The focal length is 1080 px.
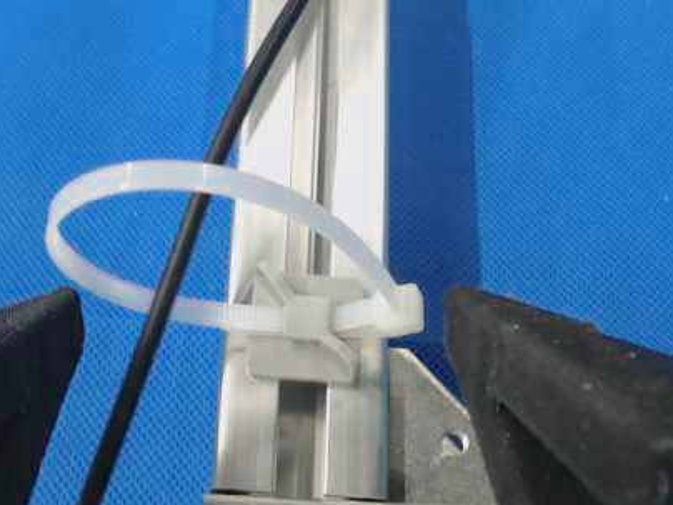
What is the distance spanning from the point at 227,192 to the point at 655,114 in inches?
5.24

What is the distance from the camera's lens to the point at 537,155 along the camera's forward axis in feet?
0.799

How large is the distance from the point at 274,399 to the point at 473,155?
0.281 feet

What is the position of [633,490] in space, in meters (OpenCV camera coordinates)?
(0.025, 0.020, 0.091)

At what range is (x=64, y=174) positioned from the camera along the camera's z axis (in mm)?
236

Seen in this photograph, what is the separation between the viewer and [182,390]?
212 millimetres

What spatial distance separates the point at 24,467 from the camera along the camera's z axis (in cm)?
13.2

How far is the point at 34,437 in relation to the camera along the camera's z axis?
13.5 cm

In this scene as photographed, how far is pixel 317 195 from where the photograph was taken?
212 millimetres

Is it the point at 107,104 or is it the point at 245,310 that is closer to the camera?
the point at 245,310

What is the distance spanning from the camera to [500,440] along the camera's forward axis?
137 millimetres

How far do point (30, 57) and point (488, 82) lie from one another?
4.21 inches

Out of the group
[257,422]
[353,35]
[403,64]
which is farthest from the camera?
[403,64]

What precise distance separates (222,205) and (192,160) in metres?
0.014

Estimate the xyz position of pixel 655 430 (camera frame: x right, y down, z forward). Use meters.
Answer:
(0.026, 0.014, 0.089)

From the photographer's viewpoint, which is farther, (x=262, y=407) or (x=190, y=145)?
(x=190, y=145)

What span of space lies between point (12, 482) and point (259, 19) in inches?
5.01

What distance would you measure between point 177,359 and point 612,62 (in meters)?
0.124

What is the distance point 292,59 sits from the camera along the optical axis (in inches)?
8.79

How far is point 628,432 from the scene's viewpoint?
0.092 meters

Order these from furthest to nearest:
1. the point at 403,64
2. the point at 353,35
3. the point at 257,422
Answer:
1. the point at 403,64
2. the point at 353,35
3. the point at 257,422

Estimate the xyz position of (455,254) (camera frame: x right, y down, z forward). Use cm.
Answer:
(2.5, 0.0, 23.1)
